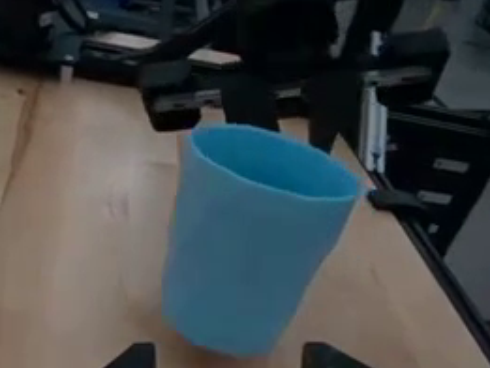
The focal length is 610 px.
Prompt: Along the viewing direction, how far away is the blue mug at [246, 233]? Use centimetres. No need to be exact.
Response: approximately 29 centimetres

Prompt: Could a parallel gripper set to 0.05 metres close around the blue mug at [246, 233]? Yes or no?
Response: no

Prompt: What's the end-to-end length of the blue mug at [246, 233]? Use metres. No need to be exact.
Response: approximately 0.13 metres

